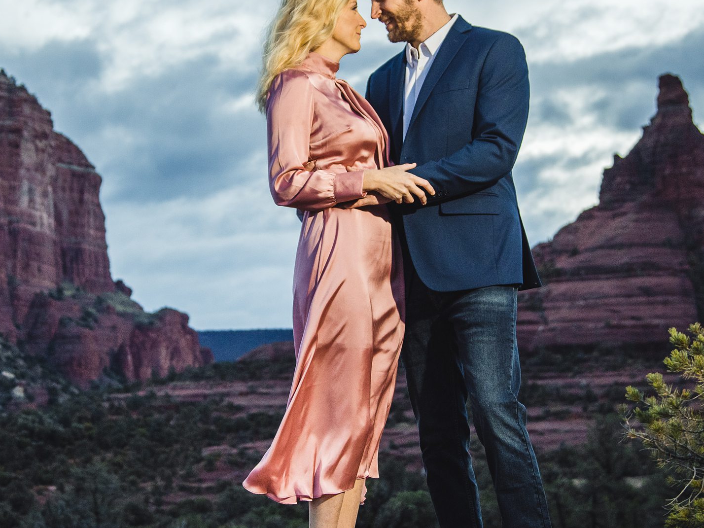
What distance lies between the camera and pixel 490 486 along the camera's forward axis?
21397 millimetres

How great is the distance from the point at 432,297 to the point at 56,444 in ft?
103

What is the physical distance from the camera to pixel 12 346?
62.6 metres

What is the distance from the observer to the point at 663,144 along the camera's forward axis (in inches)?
2508

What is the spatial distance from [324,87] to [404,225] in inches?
24.3

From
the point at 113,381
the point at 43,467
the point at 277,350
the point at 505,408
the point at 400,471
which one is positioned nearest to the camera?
the point at 505,408

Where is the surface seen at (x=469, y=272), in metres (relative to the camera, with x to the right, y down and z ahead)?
(0.43, 0.03, 3.41)

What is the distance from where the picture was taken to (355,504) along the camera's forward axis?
343cm

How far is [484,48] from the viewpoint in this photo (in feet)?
11.9

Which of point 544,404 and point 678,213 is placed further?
point 678,213

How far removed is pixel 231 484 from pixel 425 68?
71.7ft

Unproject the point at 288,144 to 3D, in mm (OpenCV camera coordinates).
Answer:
(-239, -450, 3389)

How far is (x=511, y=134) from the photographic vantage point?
11.6 ft

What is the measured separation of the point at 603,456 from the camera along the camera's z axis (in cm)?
2270

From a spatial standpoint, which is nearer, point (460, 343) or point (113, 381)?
point (460, 343)

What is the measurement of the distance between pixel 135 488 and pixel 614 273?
123 feet

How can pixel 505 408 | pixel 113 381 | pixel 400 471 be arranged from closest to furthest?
pixel 505 408, pixel 400 471, pixel 113 381

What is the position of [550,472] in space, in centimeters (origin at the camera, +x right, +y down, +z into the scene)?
(495, 523, 2400)

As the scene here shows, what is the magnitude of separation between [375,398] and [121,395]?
4929 cm

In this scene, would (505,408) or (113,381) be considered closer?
(505,408)

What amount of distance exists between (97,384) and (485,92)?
68782mm

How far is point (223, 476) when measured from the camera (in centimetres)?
2771

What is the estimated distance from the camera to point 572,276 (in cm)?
5633
